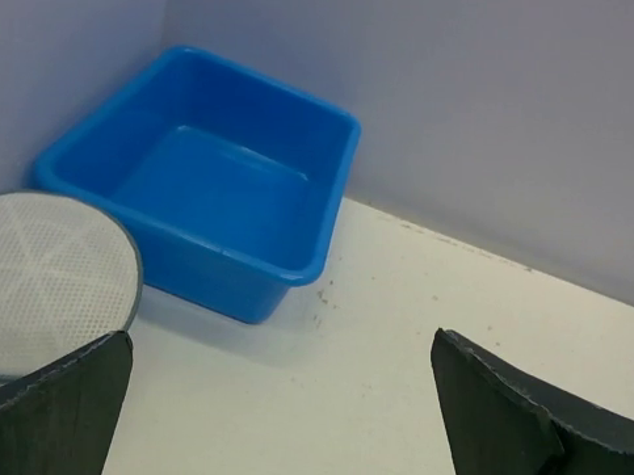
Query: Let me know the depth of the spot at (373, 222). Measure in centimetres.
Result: About 82.7 cm.
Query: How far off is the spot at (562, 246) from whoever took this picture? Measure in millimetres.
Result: I'd say 899 mm.
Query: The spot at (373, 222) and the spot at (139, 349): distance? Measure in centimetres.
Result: Around 43.1 cm, point to point.
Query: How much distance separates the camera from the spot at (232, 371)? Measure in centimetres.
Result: 54.6 cm from the camera.
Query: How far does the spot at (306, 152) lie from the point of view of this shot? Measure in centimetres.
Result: 84.0 cm, roughly.
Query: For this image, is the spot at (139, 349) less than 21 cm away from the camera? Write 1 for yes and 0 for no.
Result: 0
